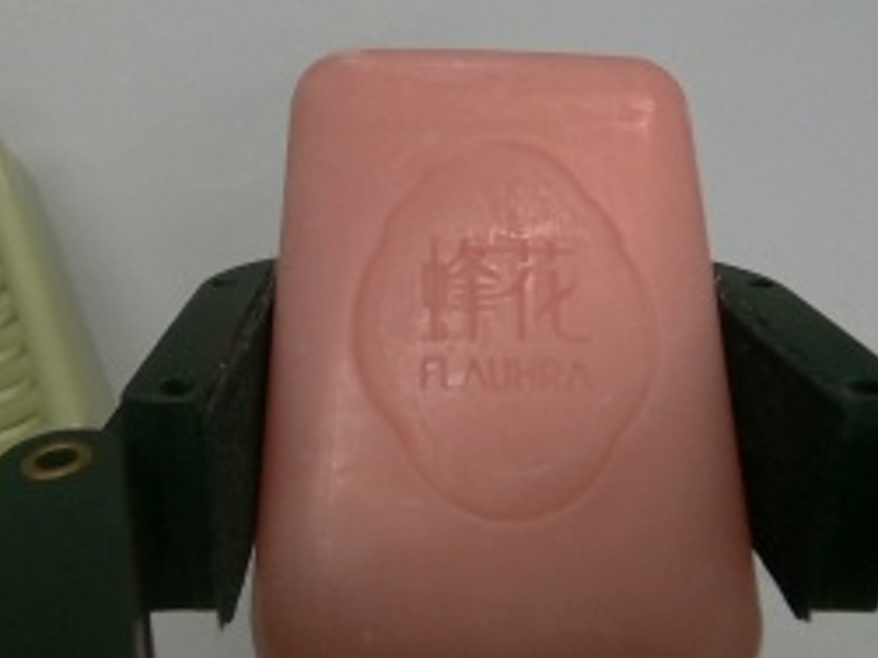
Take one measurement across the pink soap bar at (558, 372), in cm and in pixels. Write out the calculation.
Physical size ≈ 4.9 cm
Opposite edges: (271, 372), (722, 372)
Apparent size = 722 - 271 = 451 px
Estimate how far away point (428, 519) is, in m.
0.075
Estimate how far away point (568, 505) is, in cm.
7.5
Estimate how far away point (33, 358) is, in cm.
16.7
